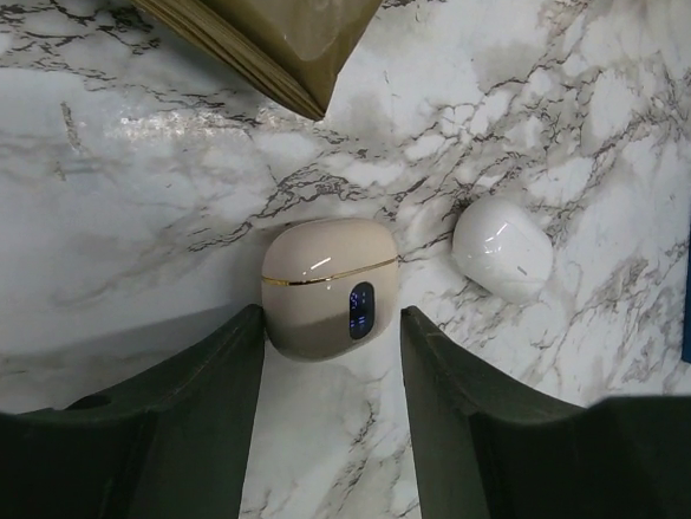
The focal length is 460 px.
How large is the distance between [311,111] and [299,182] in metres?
0.031

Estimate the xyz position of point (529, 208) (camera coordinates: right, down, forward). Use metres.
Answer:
(0.101, -0.028, 0.252)

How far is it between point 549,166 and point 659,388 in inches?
13.02

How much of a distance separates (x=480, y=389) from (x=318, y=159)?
10.4cm

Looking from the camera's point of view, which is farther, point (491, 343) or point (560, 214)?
point (560, 214)

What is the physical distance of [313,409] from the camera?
175 millimetres

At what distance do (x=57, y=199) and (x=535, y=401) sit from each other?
0.116 meters

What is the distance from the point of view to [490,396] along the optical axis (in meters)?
0.076

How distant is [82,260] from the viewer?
0.119 m

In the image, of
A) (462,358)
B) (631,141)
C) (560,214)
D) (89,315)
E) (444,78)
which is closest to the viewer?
(462,358)

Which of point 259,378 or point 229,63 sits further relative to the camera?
point 259,378

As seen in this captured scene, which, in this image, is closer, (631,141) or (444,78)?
(444,78)

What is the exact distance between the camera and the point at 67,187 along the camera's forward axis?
11.5 cm

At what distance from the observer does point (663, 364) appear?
45.0cm

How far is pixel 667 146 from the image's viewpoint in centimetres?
37.3

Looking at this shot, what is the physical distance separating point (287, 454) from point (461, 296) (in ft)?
0.355

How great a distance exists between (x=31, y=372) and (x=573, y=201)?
284mm

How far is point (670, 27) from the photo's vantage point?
1.122 feet

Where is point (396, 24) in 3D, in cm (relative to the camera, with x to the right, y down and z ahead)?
(1.9, -8.9, 17.4)

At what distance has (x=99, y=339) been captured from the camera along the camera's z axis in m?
0.125

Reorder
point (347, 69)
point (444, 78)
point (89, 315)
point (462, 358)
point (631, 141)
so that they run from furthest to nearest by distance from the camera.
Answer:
point (631, 141)
point (444, 78)
point (347, 69)
point (89, 315)
point (462, 358)

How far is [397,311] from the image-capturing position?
0.647 ft

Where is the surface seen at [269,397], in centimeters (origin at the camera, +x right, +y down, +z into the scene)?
(-2.6, 4.8, 16.2)
